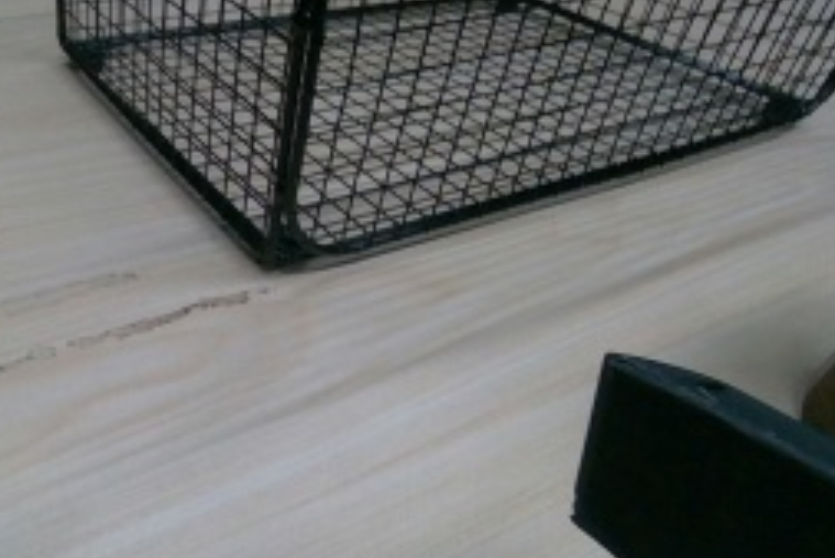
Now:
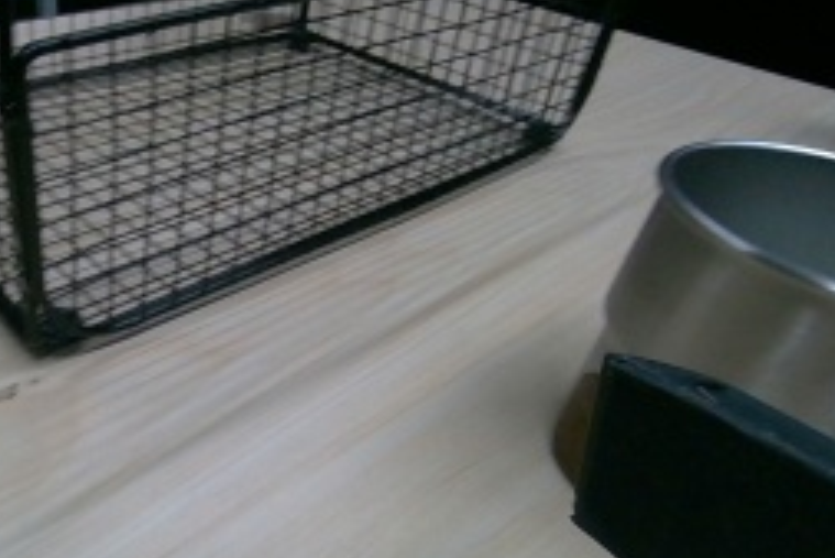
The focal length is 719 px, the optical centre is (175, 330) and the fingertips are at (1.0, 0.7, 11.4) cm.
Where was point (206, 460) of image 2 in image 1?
[435, 379]
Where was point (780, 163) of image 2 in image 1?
out of view
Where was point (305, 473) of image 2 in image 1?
[536, 403]
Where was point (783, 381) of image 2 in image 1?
out of view
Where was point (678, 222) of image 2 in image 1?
out of view
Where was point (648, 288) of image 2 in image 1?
out of view
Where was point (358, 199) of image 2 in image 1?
[581, 157]
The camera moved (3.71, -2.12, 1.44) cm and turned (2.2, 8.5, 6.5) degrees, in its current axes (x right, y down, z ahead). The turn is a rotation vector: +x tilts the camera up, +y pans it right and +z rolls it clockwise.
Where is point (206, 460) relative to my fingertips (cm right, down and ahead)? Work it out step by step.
Same point in image 1: (435, 379)
Lens distortion: small
With the camera's turn undone = (435, 379) rotated by (-2.2, -8.5, -6.5) degrees = (326, 381)
Shift in x = 326 − 206 = 120 px
Pixels from centre = 326 − 175 = 151 px
Depth = (focal length × move right − pixels from centre × move ahead) / shift = (719 × 3.71 − 151 × 1.44) / 120 = (2667.49 − 217.44) / 120 = 2450.05 / 120 = 20.4 cm
Right of the camera = (x − centre x) × depth / focal length = (206 − 175) × 20.4 / 719 = 0.9 cm
Down from the camera = (y − centre y) × depth / focal length = (460 − 330) × 20.4 / 719 = 3.7 cm
Offset = (right, down, depth) − fingertips = (0.9, 3.7, 20.4) − (1.0, 0.7, 11.4) = (-0.1, 3.0, 9.0) cm
Between the fingers? no
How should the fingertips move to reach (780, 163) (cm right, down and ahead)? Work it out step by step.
Same point in image 1: out of view, so can't triangulate
Depth by eye ≈ 18.8 cm
Right of the camera ≈ 16.0 cm
Down from the camera ≈ -4.4 cm
Offset = (right, down, depth) − fingertips = (16.0, -4.4, 18.8) − (1.0, 0.7, 11.4) = (15.0, -5.1, 7.4) cm
Between the fingers? no
